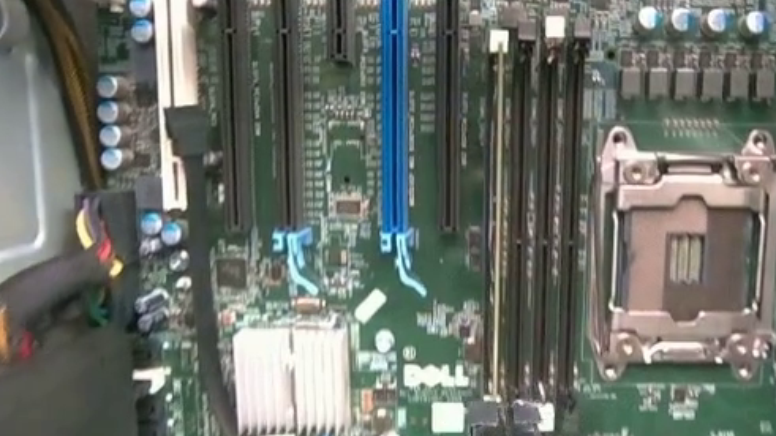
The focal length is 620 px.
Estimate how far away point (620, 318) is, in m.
0.249
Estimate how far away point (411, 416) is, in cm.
25.9
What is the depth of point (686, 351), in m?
0.252
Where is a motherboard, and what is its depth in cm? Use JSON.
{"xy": [508, 103], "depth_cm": 24.2}
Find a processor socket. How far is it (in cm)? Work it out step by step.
Pixel: (683, 233)
Endpoints: (680, 363), (687, 153)
Size in pixels = √((687 − 680)² + (363 − 153)²) = 210 px
Physical size ≈ 8.5 cm
Depth = focal length × physical size / size in pixels = 620 × 8.5 / 210 = 25.1 cm
